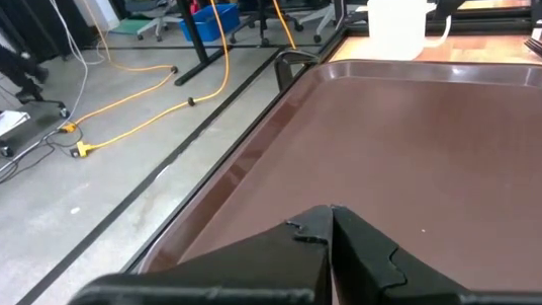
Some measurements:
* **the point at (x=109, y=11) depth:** 4.182 m
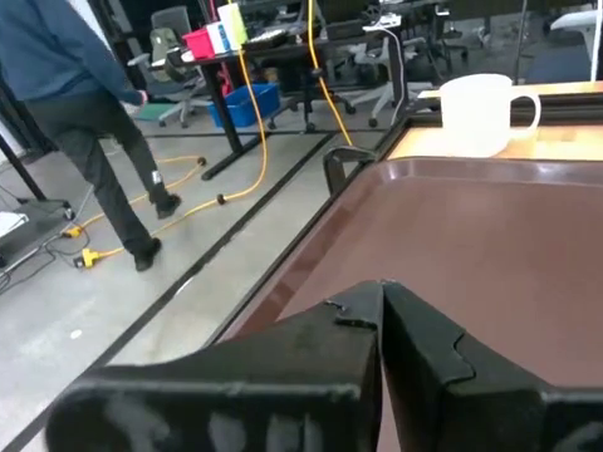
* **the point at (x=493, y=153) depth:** 0.534 m
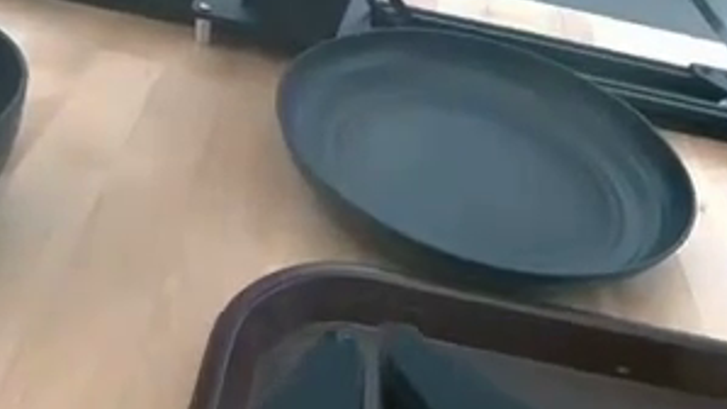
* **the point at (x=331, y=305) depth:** 0.373 m
